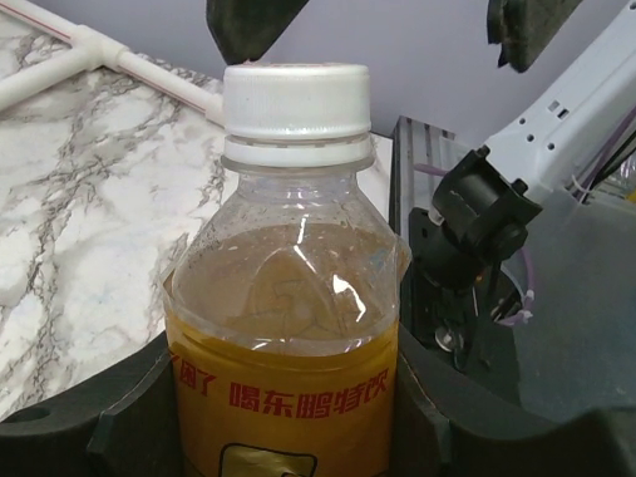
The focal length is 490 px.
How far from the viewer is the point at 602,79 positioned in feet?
1.264

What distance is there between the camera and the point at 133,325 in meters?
0.398

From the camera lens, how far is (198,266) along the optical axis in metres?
0.099

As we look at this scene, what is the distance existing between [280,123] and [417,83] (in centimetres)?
67.5

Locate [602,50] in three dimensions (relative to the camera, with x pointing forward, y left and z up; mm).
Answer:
(388, -221, 146)

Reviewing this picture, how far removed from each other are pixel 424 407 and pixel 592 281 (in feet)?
2.086

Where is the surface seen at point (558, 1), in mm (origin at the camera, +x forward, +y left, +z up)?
(79, -38, 37)

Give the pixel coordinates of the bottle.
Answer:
(284, 280)

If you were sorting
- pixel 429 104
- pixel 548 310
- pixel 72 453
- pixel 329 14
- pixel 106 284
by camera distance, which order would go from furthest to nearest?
pixel 429 104, pixel 329 14, pixel 548 310, pixel 106 284, pixel 72 453

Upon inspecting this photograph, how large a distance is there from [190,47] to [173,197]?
0.307 metres

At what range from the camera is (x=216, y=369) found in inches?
3.62

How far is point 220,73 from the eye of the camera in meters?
0.729

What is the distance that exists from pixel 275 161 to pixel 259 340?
0.109ft

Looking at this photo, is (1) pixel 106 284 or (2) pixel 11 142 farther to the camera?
(2) pixel 11 142

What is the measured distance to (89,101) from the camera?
578mm

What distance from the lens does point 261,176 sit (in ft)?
0.315

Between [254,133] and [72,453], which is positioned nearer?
[72,453]

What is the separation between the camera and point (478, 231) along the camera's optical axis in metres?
0.435
